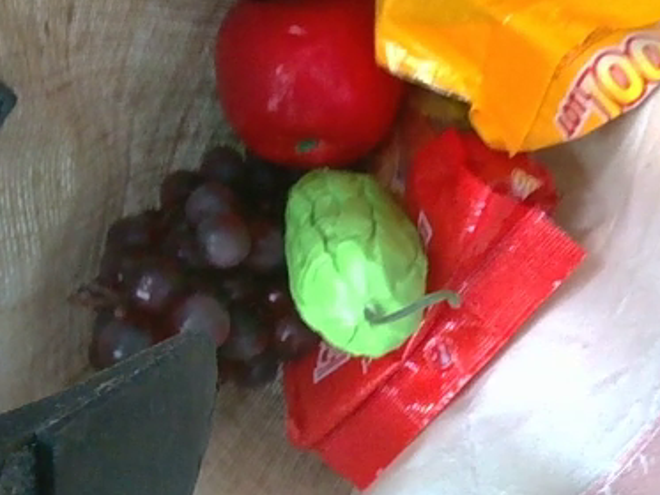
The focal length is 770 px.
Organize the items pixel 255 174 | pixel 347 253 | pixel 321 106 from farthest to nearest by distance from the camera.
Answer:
pixel 255 174, pixel 321 106, pixel 347 253

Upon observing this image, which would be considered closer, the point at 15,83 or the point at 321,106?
the point at 15,83

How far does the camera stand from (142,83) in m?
0.310

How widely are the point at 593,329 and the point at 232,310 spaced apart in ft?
0.433

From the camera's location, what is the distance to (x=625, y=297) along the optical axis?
23.4 centimetres

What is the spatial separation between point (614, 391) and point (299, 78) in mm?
162

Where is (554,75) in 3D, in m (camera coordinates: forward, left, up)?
(0.275, -0.083, 0.064)

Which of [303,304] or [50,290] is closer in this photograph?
[303,304]

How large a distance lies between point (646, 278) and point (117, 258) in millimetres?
183

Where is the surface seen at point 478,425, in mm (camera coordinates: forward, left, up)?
(256, -51, -60)

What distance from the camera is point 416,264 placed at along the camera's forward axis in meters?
0.239

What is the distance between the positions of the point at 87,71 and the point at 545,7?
0.158 m

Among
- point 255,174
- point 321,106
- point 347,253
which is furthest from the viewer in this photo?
point 255,174

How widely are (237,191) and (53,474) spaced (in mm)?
231

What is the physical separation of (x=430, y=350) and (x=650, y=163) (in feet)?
0.343

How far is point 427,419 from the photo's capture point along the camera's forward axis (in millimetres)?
278

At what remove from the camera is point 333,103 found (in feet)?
0.971

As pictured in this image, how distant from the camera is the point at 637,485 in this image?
180mm

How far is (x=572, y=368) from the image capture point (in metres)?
0.240

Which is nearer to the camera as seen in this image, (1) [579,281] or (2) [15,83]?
(2) [15,83]

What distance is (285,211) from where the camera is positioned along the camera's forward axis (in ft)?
1.066

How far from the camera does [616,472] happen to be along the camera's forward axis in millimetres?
190

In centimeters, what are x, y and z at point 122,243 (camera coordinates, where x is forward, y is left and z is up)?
(29.8, 7.4, 0.2)
